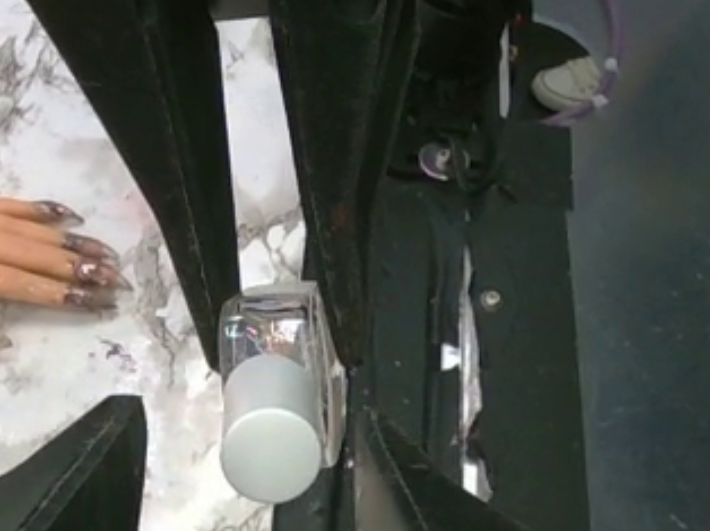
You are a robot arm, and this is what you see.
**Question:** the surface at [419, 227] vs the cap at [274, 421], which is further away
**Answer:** the surface at [419, 227]

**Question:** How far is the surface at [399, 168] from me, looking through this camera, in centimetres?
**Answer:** 54.2 centimetres

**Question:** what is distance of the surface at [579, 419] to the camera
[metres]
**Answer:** 0.468 metres

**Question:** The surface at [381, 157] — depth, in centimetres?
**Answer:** 17.1 centimetres

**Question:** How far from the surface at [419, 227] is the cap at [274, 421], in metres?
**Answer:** 0.403 metres

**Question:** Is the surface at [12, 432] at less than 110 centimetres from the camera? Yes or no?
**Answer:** yes

